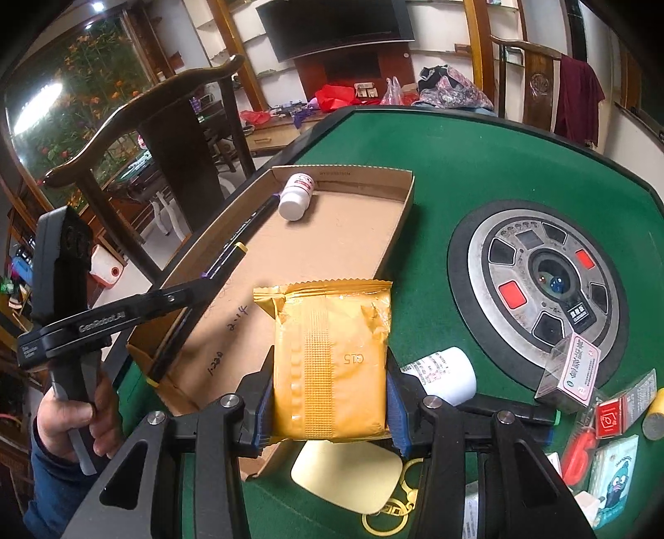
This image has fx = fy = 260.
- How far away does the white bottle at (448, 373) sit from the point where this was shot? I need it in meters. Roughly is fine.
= 0.12
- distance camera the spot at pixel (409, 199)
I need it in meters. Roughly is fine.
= 0.24
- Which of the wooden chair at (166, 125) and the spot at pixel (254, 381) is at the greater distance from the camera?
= wooden chair at (166, 125)
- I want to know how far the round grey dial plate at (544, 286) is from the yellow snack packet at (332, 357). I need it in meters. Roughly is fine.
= 0.21
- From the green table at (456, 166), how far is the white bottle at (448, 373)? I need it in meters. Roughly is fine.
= 0.31
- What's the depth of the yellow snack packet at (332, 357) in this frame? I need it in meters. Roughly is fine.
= 0.10
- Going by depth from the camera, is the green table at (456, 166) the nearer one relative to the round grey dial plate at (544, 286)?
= no
